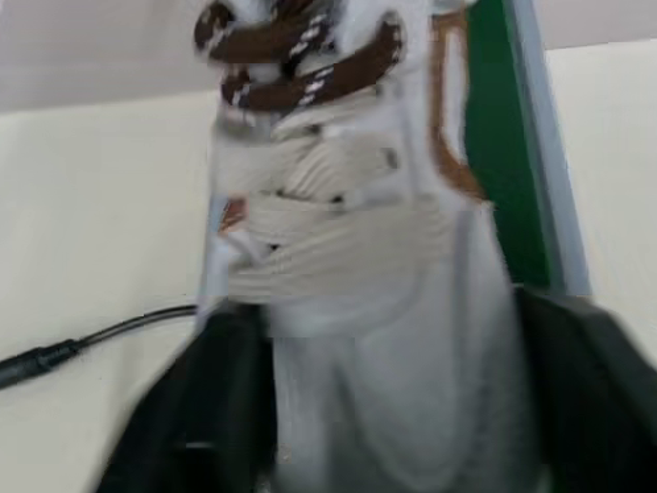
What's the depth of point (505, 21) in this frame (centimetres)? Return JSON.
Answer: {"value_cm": 13.8}
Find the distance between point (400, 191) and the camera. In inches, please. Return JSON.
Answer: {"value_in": 3.2}
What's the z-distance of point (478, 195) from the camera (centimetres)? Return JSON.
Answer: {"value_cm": 8.6}
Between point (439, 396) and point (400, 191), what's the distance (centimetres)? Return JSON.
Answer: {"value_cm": 3.2}
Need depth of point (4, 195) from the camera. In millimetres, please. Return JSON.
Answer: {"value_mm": 246}
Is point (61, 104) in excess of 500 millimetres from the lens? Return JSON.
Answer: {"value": false}
